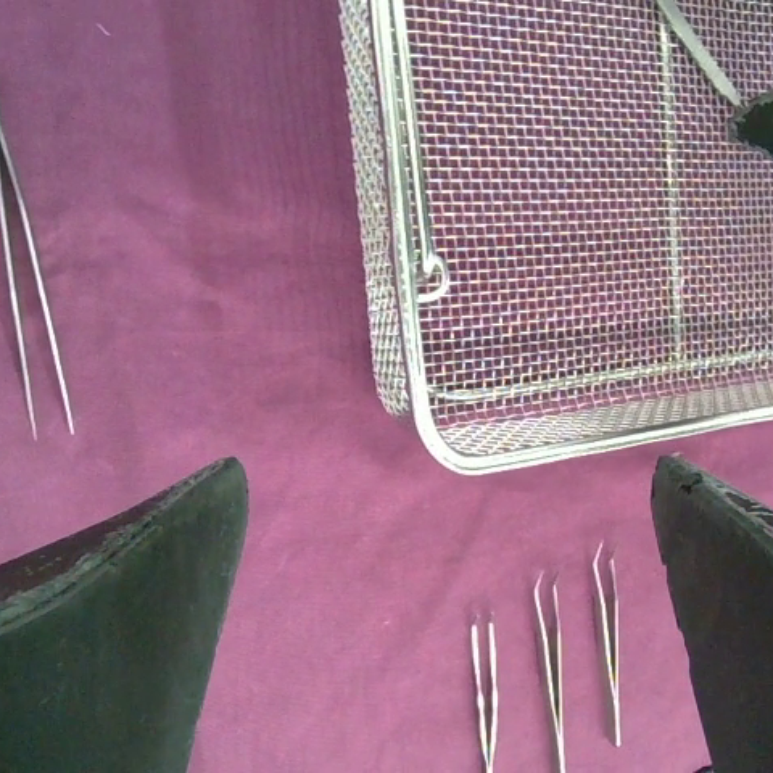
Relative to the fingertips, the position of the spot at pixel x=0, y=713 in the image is lower.
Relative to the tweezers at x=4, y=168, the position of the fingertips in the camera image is lower.
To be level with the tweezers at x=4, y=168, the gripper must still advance 13.5 centimetres.
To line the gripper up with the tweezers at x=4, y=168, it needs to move 15.9 centimetres left.
